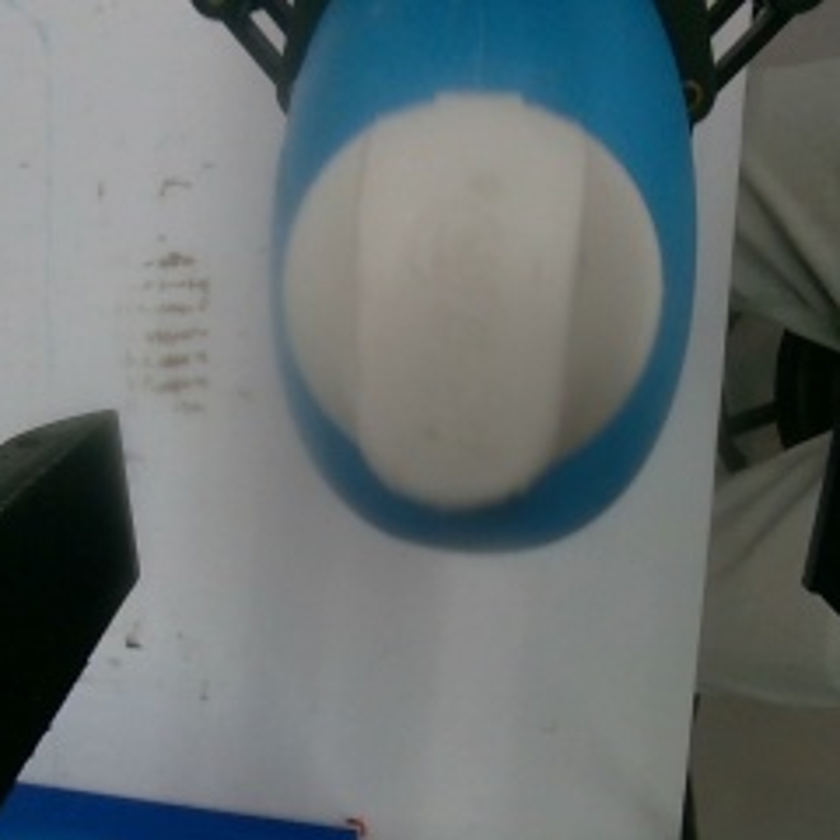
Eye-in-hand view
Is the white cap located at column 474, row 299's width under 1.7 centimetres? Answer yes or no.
no
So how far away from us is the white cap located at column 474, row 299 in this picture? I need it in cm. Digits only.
7
